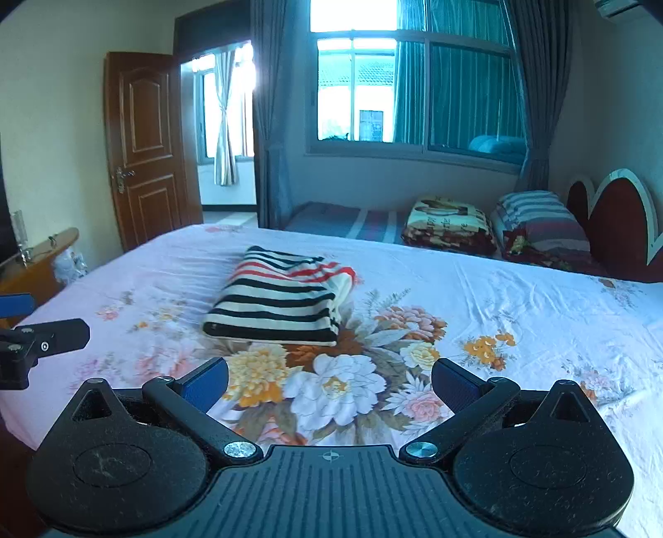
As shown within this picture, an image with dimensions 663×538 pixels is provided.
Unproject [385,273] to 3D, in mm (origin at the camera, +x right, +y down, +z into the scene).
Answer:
(101, -23, 598)

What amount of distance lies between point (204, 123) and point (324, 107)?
2470 mm

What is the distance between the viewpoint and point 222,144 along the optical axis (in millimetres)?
3565

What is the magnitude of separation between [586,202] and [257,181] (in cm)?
239.3

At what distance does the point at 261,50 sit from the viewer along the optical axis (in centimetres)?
166.2

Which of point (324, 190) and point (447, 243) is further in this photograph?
point (324, 190)

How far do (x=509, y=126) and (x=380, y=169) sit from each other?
1082 mm

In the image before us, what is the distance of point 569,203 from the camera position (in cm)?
171.2

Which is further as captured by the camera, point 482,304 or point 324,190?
point 324,190

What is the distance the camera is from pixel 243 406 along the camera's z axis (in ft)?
1.02

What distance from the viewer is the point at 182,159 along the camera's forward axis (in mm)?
2300

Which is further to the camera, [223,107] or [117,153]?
[223,107]

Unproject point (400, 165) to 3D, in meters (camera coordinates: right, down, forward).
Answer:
(0.471, -0.848, 2.034)

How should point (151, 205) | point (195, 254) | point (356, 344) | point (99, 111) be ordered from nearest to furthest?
point (356, 344)
point (195, 254)
point (99, 111)
point (151, 205)

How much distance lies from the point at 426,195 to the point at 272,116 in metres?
1.22

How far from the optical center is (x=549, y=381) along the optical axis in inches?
12.74

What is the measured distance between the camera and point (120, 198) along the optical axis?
5.968 feet

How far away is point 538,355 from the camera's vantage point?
0.37 metres

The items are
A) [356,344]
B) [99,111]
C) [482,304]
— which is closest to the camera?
[356,344]

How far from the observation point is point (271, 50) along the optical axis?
1.66 metres

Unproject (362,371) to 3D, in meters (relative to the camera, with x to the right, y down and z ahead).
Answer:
(0.036, 0.104, 0.363)

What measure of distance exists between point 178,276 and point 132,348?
224 mm

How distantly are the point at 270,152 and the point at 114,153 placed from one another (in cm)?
118.4
